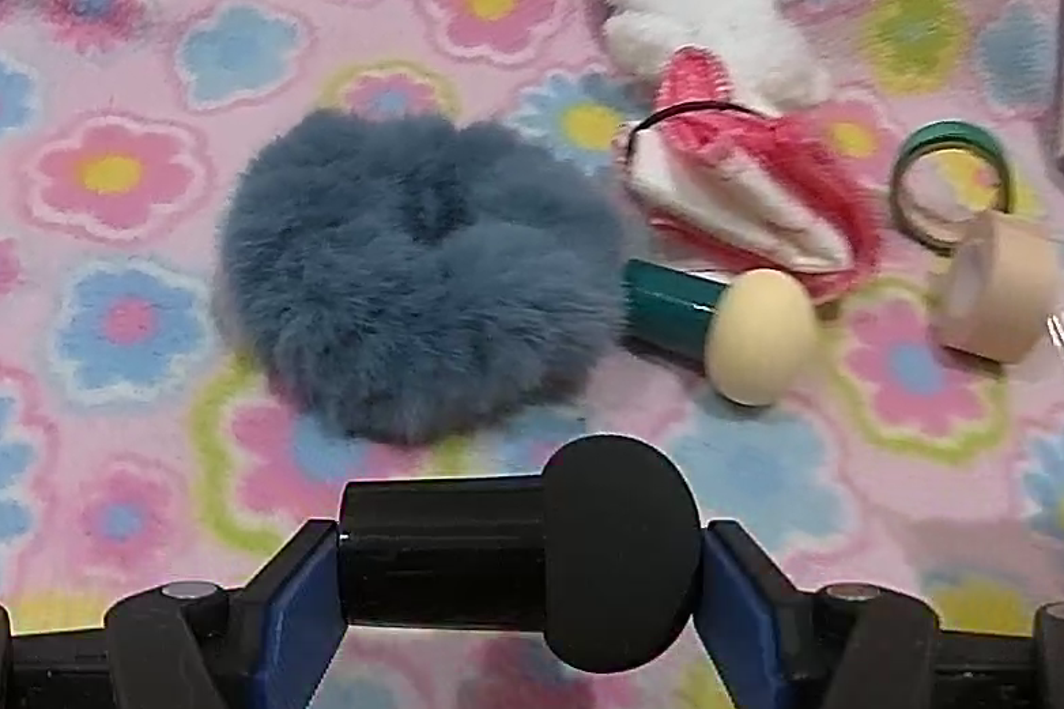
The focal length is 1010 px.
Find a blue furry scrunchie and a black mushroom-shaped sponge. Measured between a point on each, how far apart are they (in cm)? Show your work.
Blue furry scrunchie: pixel (419, 286), depth: about 24.2 cm
Black mushroom-shaped sponge: pixel (617, 551), depth: about 14.1 cm
Difference across the image: about 5.6 cm
Depth difference = 24.2 - 14.1 = 10.1 cm
Distance = sqrt(difference across the image^2 + depth difference^2) = sqrt(5.6^2 + 10.1^2) = 11.5 cm
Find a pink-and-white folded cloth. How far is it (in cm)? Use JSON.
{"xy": [746, 191], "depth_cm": 28.3}
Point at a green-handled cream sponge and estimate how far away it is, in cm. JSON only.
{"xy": [725, 327], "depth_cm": 27.2}
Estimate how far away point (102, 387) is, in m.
0.241
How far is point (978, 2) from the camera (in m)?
0.415
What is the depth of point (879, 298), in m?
0.331
